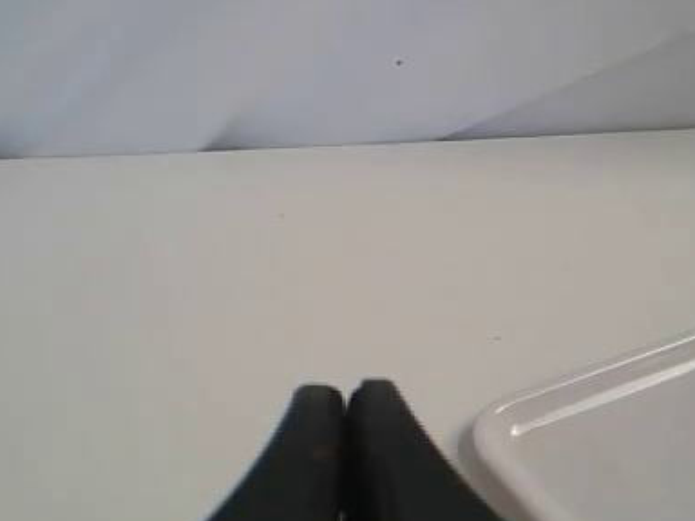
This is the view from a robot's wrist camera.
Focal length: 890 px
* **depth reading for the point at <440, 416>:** 422 millimetres
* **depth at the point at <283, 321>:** 499 millimetres
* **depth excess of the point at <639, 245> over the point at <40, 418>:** 123 millimetres
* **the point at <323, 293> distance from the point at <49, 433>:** 172 millimetres
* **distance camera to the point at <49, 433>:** 426 millimetres
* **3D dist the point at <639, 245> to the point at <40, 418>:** 364 millimetres
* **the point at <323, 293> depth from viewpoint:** 524 millimetres
